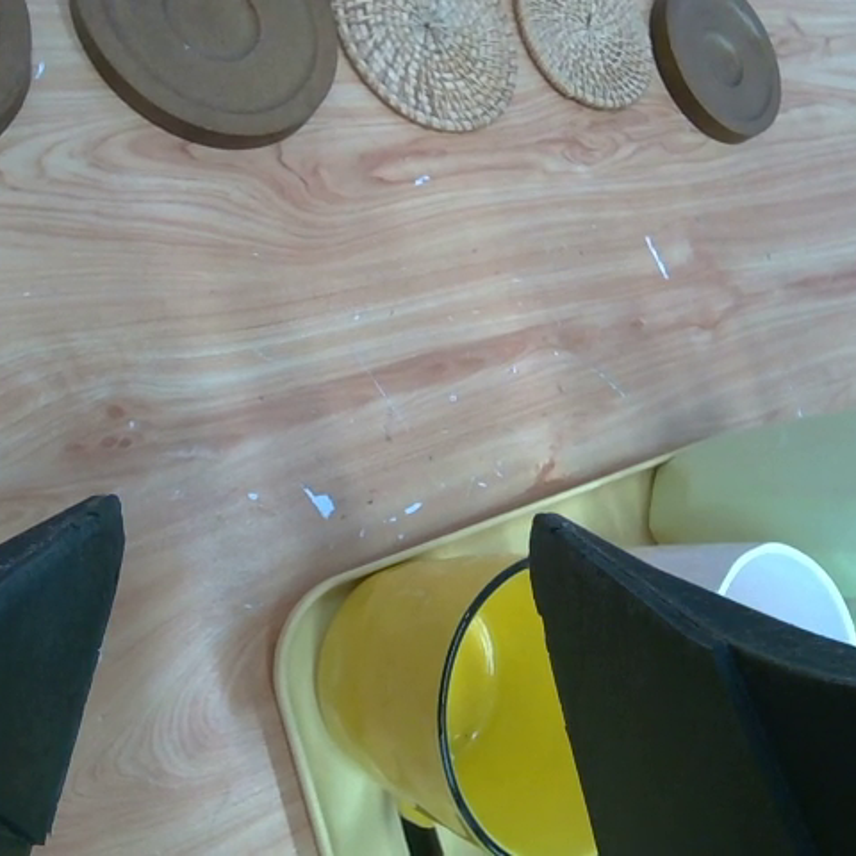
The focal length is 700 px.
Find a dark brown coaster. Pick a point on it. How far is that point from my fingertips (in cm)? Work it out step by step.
Where the fingertips would meet: pixel (323, 521), depth ≈ 14.9 cm
Dark brown coaster: pixel (227, 72), depth ≈ 27.6 cm
Forward = object depth - fingertip depth = 27.6 - 14.9 = 12.7 cm
Right of the fingertips ≈ -3.9 cm
Down from the fingertips ≈ -16.3 cm
Distance = sqrt(forward^2 + right^2 + down^2) = sqrt(12.7^2 + (-3.9)^2 + (-16.3)^2) = 21.0 cm
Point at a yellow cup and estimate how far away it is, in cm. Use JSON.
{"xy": [436, 687], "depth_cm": 18.1}
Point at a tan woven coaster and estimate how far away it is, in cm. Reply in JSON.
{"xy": [436, 57], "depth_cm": 33.1}
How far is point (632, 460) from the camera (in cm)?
35.0
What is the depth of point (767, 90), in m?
0.45
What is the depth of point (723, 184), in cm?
42.7
